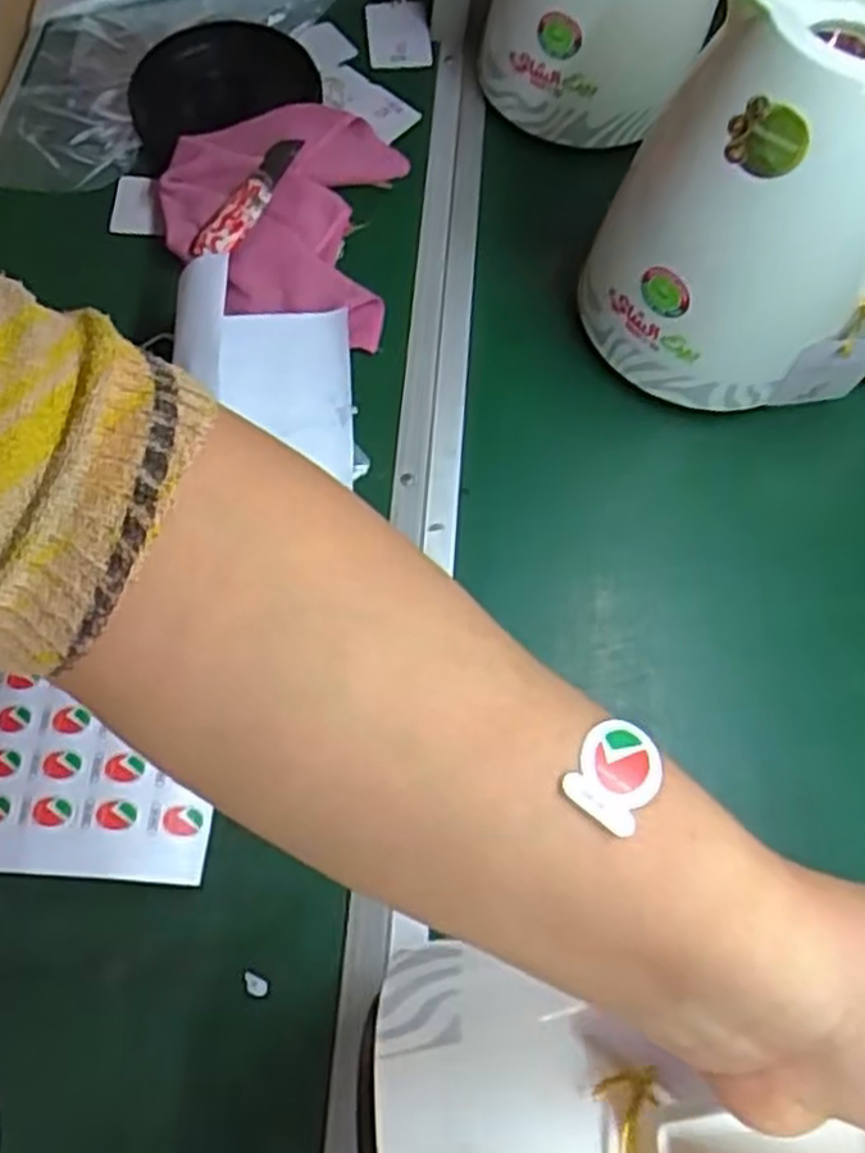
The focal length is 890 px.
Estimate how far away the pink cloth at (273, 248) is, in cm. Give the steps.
Edges: (159, 179), (404, 177)
True size ≈ 17.1 cm
Size in the image = sqrt((404 - 159)^2 + (179 - 177)^2) = 245 px
Depth = focal length * true size / size in the image = 890 * 17.1 / 245 = 62.1 cm
